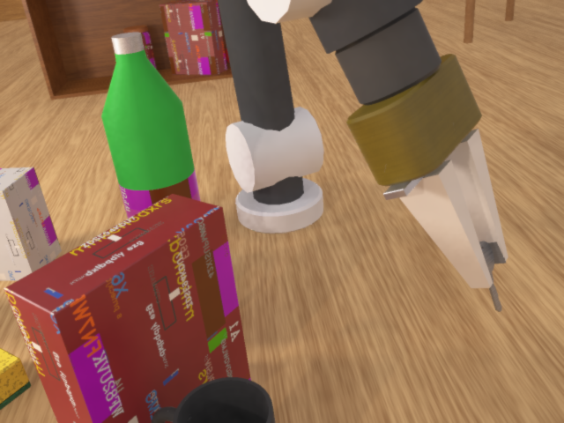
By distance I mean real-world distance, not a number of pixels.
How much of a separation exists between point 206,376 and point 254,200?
385 mm

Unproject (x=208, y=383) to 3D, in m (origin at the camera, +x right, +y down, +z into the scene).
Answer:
(-0.054, 0.125, 0.402)

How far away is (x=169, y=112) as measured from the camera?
578mm

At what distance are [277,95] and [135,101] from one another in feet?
0.777

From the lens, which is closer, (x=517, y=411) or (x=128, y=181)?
(x=517, y=411)

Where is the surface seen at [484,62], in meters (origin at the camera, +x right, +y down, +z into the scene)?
(0.564, -0.416, 1.538)

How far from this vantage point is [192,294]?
43.8 centimetres

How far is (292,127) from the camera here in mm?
768

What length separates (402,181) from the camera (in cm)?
39.5

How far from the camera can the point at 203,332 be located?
45.9 cm

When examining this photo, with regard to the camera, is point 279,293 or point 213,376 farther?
point 279,293

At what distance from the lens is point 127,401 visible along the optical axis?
404 mm

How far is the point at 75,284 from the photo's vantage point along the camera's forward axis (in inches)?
14.37

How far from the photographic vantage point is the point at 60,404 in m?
0.405

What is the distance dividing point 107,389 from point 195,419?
0.067 meters

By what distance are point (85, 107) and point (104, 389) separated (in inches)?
50.03

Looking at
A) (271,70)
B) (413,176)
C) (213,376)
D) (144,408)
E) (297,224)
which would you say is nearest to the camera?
(413,176)
